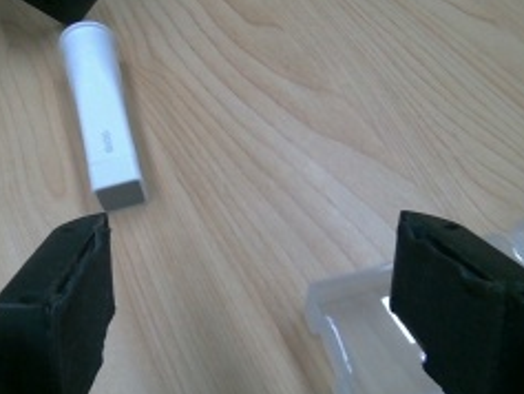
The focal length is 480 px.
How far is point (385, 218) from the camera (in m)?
0.189
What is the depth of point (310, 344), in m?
0.165
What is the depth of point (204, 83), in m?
0.230
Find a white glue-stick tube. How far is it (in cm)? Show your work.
Pixel: (87, 38)
Endpoints: (81, 119), (124, 110)
Span in the image = √((124 - 81)² + (119 - 110)²) = 44 px
True span ≈ 1.8 cm
Distance from the camera = focal length · true span / span in the image = 480 · 1.8 / 44 = 19.6 cm
